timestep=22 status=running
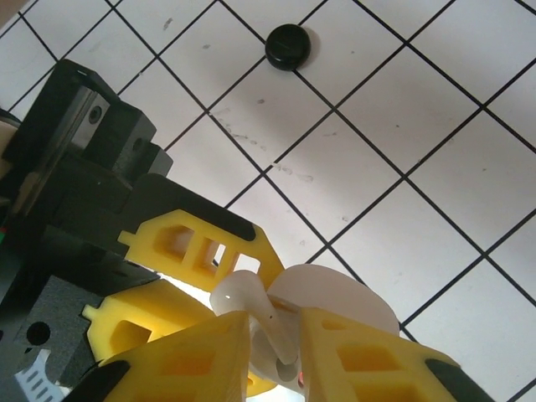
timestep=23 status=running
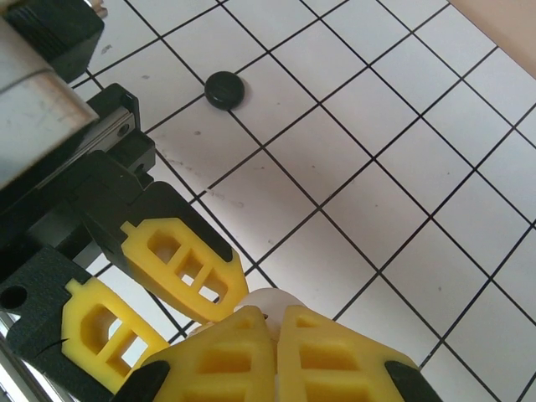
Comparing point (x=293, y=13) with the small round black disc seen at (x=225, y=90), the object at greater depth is point (x=293, y=13).
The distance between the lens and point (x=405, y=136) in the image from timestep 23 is 43.3 centimetres.
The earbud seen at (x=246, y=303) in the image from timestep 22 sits 9.2 centimetres from the camera.
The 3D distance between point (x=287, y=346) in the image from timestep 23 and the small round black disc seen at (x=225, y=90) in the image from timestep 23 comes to 37.1 centimetres.
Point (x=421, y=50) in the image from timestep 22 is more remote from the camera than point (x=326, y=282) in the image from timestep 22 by 23.5 centimetres.
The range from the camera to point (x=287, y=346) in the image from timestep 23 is 6.8 centimetres.
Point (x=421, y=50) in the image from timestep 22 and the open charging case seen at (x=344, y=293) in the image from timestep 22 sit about 32.8 centimetres from each other.
